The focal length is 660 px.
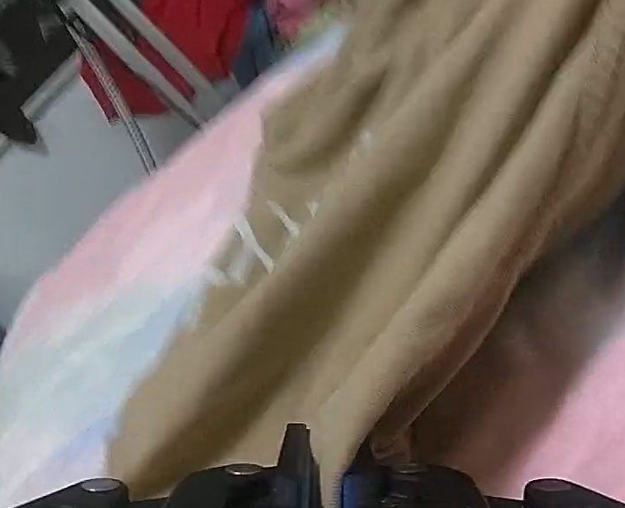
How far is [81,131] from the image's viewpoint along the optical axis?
1.649 meters

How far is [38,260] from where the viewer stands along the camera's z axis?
5.678 feet

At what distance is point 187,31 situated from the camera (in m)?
1.279

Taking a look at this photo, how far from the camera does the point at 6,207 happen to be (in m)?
1.675

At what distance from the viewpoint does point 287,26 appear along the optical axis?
1375mm

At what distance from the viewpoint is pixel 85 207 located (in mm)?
1706

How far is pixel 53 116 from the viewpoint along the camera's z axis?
162.6 centimetres

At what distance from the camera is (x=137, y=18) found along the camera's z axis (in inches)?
48.16
